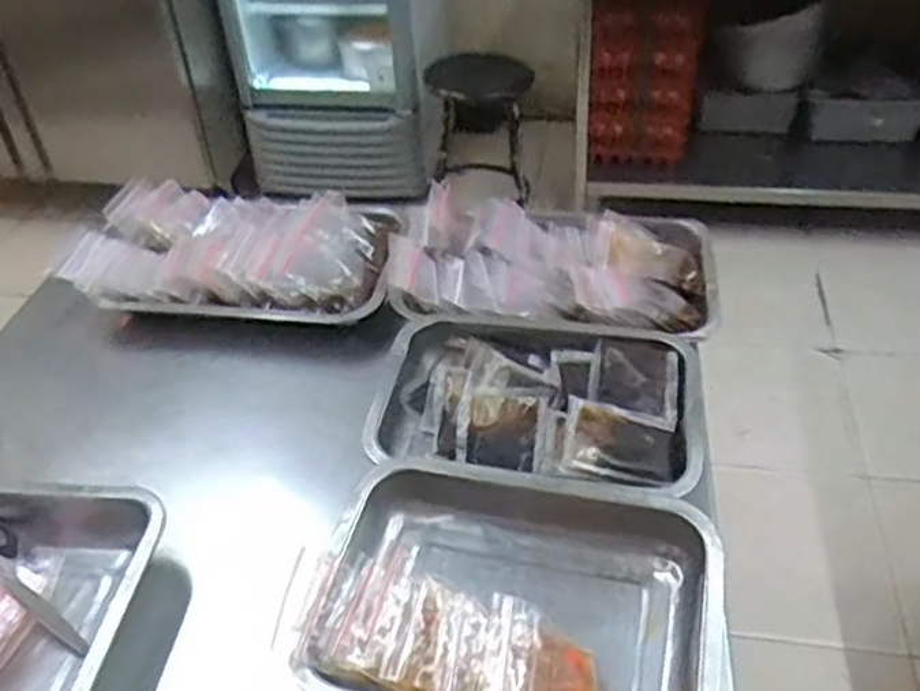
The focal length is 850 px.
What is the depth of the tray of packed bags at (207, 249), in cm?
88.5
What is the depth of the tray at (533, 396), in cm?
70.7
